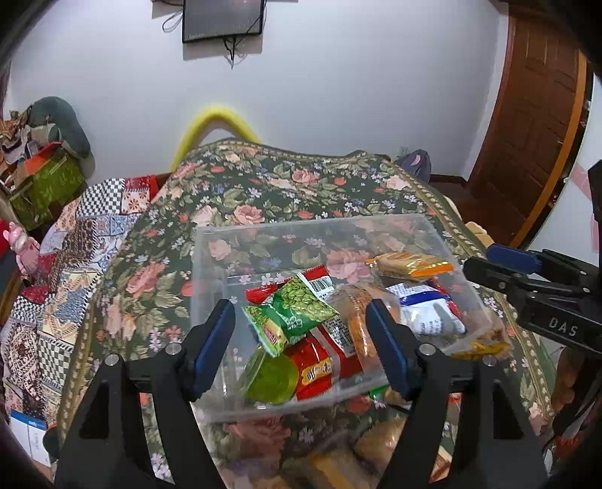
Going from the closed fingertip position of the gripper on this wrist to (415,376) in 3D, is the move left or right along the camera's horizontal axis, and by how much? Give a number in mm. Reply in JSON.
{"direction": "right", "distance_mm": 39}

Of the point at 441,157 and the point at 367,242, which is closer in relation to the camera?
the point at 367,242

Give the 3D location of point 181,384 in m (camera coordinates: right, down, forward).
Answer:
(-0.039, 0.046, 0.058)

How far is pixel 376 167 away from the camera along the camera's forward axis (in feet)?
1.731

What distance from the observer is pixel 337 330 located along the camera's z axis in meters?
0.193

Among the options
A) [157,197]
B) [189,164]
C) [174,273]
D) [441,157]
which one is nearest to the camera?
[174,273]

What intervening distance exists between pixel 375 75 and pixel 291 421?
153.3 cm

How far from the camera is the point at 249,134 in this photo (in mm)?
1198

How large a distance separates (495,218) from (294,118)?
178.7 centimetres

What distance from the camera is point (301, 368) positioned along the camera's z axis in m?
0.162

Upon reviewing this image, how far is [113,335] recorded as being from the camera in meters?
0.202

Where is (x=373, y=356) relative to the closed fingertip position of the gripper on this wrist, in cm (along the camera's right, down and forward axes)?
(5.1, 4.5, 1.1)

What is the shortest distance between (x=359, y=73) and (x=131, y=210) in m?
1.321

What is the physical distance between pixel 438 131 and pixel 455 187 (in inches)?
24.74

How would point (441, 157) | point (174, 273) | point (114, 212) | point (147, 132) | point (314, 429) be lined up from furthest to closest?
point (441, 157)
point (147, 132)
point (114, 212)
point (174, 273)
point (314, 429)

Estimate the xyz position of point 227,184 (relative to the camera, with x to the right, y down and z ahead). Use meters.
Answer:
(-0.125, -0.099, 0.371)

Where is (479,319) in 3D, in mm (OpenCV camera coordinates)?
(173, 74, 167)

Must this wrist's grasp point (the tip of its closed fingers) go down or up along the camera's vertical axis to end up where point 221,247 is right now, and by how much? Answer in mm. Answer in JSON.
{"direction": "up", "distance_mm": 30}

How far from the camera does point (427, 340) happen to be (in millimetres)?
173

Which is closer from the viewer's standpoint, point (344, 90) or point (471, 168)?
point (344, 90)

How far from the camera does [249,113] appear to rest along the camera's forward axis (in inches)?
43.68

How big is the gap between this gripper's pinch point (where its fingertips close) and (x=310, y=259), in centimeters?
13.3

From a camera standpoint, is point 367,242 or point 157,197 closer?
point 367,242

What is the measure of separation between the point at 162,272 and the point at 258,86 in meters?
1.160

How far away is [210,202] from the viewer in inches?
13.29

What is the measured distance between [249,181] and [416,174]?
1.228m

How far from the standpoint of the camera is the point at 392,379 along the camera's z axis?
7.0 centimetres
